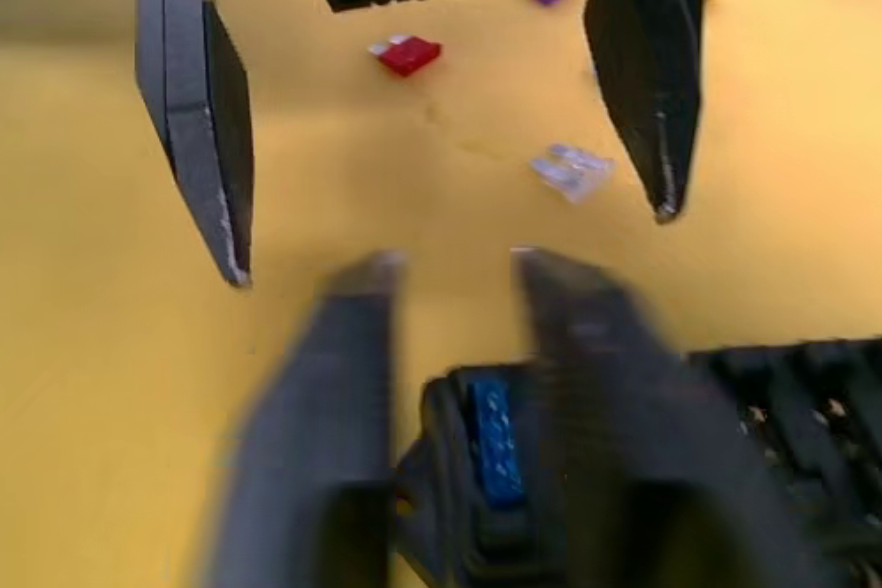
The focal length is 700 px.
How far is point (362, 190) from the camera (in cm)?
18.8
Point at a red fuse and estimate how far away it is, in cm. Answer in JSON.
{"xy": [406, 54], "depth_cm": 22.4}
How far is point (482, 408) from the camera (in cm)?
11.5
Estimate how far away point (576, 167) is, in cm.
19.3
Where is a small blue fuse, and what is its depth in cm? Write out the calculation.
Position in the image: (496, 459)
Edges: (484, 379), (504, 506)
Apparent size = sqrt((504 - 484)^2 + (506 - 379)^2) = 129 px
Actual size ≈ 2.1 cm
Distance from the camera = focal length * actual size / apparent size = 700 * 2.1 / 129 = 11.4 cm
